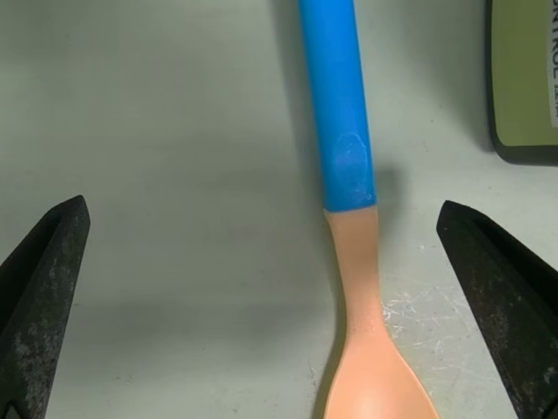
Looking through the camera, the point at <201, 122> is about 0.145 meters away.
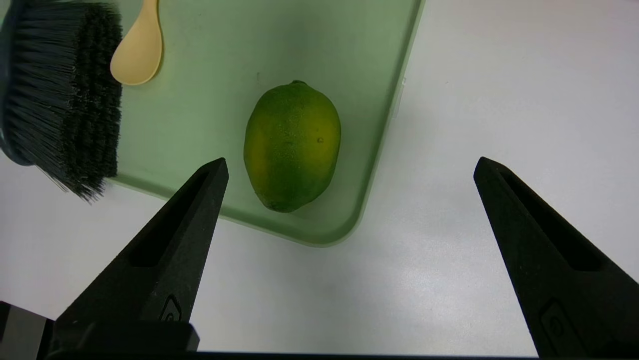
Looking through the camera, the green food fruit located at <292, 144> is about 0.187 meters away.
